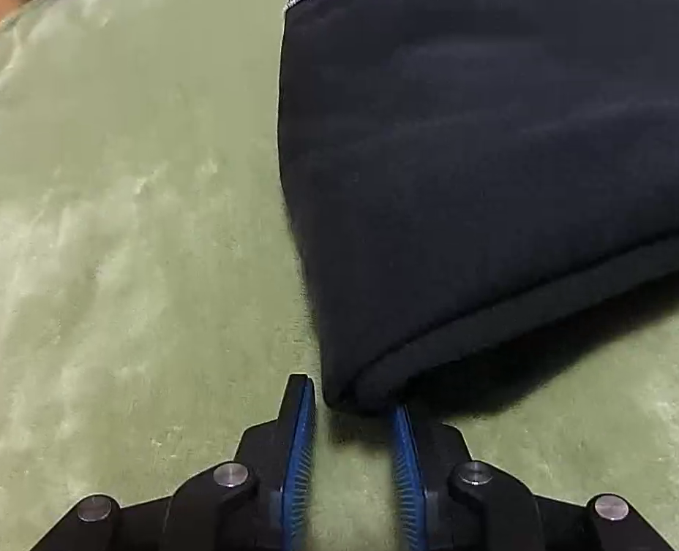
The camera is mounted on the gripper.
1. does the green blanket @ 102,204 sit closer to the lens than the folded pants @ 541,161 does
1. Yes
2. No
2
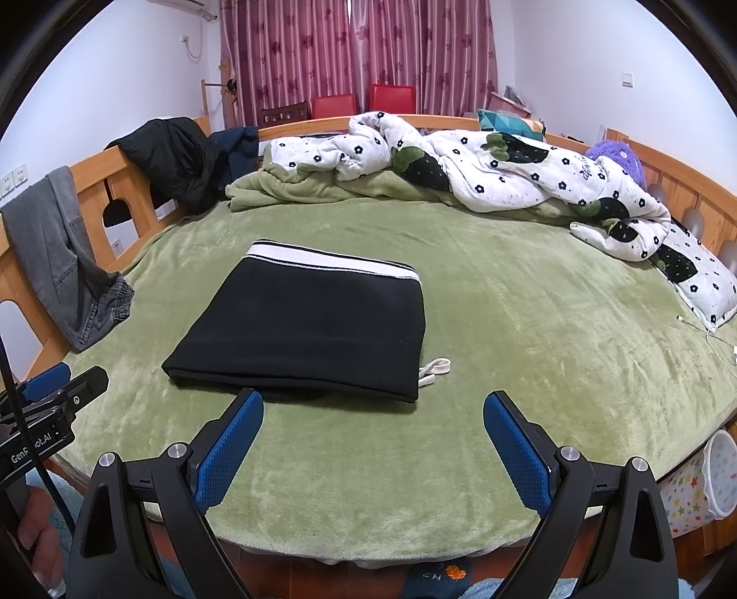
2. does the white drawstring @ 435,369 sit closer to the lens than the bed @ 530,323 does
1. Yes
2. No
1
